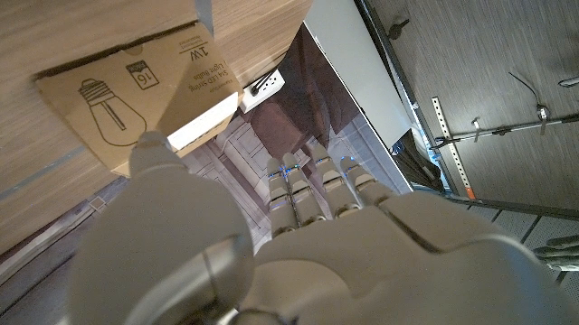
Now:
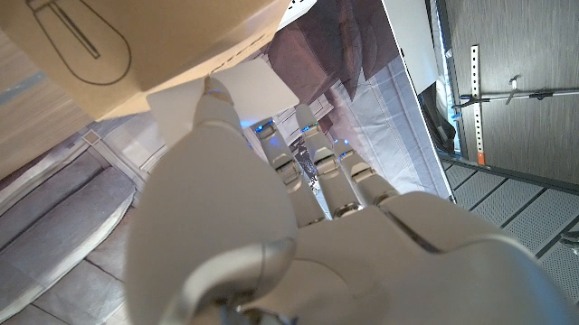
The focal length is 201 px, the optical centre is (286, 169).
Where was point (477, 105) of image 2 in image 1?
[451, 145]
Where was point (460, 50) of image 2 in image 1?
[424, 102]
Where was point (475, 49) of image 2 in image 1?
[435, 100]
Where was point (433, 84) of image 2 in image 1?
[409, 131]
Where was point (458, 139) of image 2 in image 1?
[444, 177]
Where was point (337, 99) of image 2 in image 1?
[313, 152]
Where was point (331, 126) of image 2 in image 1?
[311, 174]
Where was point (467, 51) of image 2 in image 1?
[429, 102]
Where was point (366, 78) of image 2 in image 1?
[336, 133]
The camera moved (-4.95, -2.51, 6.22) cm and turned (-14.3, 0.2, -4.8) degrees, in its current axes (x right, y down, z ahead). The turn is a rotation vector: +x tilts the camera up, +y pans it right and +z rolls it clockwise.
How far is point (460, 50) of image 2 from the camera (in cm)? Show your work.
In image 1: (424, 102)
Lens distortion: small, but non-square pixels can throw off triangulation
Depth ≈ 133.3 cm
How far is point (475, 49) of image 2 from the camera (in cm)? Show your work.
In image 1: (435, 100)
Lens distortion: small, but non-square pixels can throw off triangulation
Depth ≈ 125.5 cm
